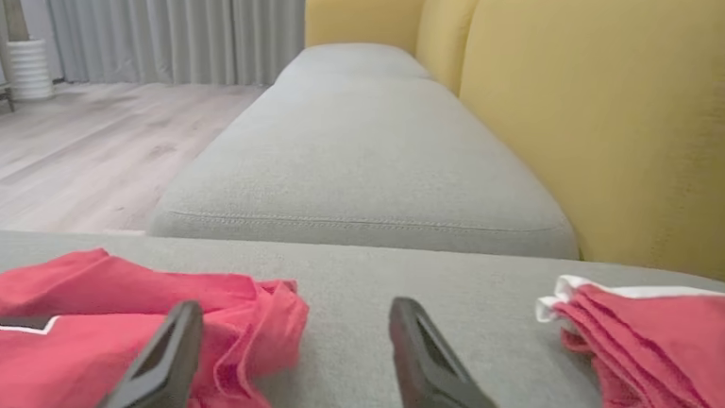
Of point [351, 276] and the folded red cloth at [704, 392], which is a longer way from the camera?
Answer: point [351, 276]
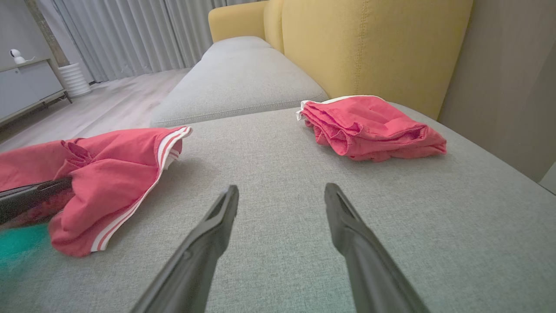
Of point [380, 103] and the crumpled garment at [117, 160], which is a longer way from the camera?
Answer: point [380, 103]
